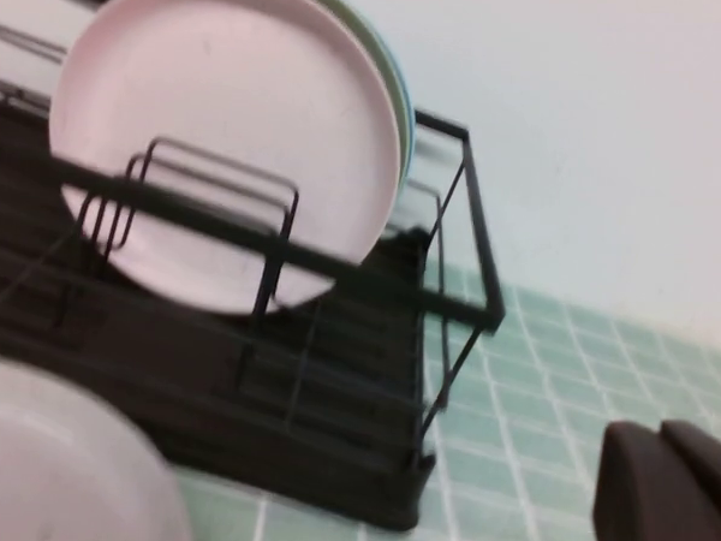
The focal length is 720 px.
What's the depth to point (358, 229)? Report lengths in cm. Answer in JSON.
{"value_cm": 37.5}
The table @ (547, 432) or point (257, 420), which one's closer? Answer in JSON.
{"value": "point (257, 420)"}
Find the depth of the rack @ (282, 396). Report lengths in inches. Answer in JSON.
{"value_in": 15.1}
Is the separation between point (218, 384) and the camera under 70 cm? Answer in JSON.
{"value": true}
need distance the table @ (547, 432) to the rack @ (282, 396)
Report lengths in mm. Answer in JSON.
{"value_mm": 183}
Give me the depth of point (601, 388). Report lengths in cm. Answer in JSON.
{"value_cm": 53.3}
